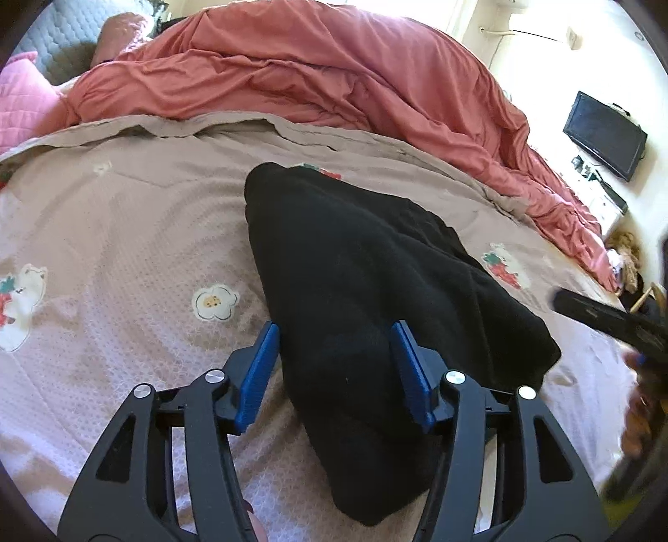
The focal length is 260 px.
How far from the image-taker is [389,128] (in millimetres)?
488

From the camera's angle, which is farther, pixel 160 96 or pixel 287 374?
pixel 160 96

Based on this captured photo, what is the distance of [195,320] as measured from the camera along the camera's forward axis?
14.3cm

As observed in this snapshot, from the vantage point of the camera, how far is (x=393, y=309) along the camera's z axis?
124mm

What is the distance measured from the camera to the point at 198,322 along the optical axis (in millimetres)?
142

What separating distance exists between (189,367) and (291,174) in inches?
6.40

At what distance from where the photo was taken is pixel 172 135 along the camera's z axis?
1.046ft

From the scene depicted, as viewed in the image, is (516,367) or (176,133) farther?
(176,133)

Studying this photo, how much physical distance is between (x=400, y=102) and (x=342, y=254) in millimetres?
484

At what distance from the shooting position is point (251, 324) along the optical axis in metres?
0.154

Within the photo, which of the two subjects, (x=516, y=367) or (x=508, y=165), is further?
(x=508, y=165)

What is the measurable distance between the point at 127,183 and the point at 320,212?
239 millimetres

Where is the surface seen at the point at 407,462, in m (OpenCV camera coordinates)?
(0.029, 0.079, 0.077)

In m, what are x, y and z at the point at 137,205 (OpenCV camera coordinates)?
(-0.194, -0.060, 0.195)

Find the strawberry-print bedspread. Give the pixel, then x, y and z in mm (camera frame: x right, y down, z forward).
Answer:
[125, 234], at (-180, -28, 168)

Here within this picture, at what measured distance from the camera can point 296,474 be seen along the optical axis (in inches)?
3.72

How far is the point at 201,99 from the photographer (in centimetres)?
33.0

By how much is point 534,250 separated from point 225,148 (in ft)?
1.889
